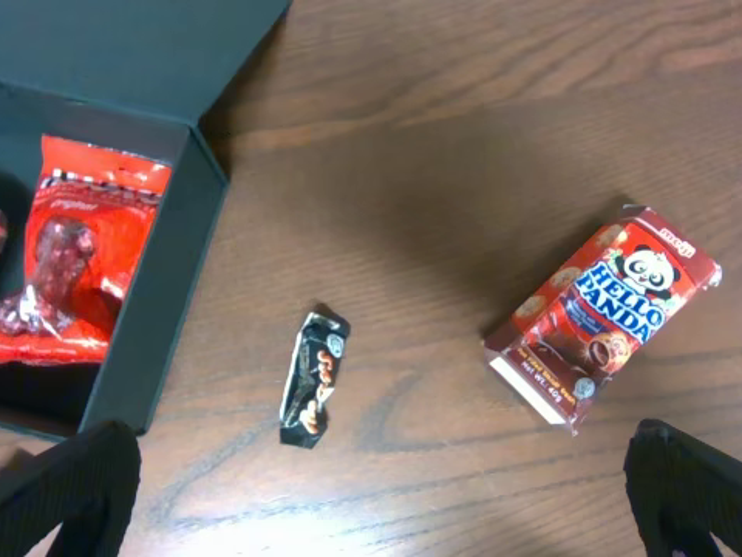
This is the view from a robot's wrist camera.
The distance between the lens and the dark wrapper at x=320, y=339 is three hundred eighteen millimetres.
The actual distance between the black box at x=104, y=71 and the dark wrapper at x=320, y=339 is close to two hundred six millimetres.
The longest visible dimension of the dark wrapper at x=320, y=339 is eighty-two millimetres.
